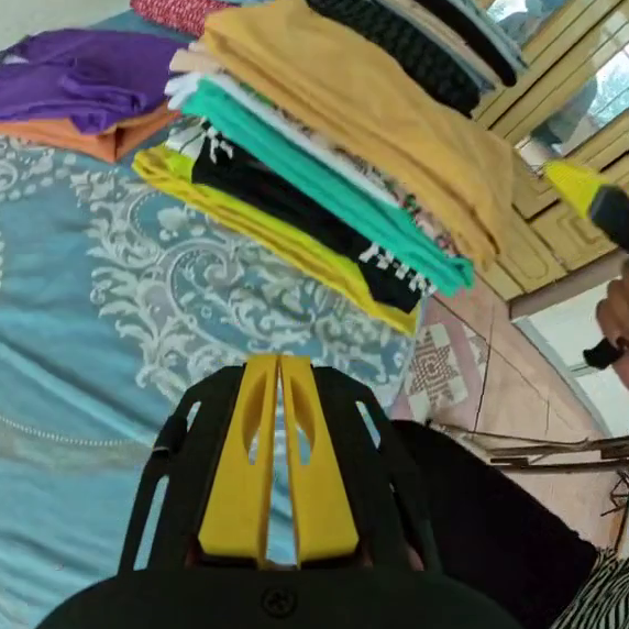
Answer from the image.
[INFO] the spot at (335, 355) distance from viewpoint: 324 mm
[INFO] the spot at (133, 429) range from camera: 224 mm
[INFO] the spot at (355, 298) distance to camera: 358 mm
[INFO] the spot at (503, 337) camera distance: 1633 mm
